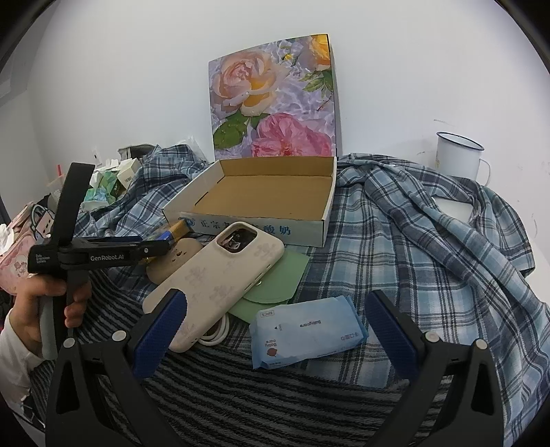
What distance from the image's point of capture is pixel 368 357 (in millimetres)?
129

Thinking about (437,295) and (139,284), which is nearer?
(437,295)

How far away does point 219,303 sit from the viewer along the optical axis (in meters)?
0.163

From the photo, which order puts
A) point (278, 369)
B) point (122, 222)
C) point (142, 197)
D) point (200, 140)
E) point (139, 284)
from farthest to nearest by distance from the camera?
point (200, 140), point (142, 197), point (122, 222), point (139, 284), point (278, 369)

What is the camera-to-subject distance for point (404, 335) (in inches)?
2.50

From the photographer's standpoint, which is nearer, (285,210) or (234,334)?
(234,334)

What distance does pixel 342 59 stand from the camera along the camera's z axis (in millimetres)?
320

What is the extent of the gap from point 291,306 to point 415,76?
19.50 inches

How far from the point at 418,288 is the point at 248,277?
16.5cm

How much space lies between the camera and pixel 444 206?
256 mm

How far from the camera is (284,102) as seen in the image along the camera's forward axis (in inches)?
14.85

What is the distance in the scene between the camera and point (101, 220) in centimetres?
34.9

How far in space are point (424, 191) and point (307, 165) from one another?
0.205 metres

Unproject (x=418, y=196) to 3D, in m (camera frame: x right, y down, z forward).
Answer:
(0.204, -0.047, 0.247)

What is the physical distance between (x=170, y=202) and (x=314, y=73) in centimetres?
36.0

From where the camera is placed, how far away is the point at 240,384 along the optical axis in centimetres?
12.1

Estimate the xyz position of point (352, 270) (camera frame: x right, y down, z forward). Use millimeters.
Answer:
(79, 42, 203)

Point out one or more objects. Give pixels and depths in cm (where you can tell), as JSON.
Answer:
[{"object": "floral board", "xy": [272, 100], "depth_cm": 38.5}, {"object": "green pouch", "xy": [278, 279], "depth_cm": 19.6}, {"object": "white enamel mug", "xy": [459, 155]}, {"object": "white cable", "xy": [215, 335]}, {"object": "striped blanket", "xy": [275, 395], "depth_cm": 11.2}]
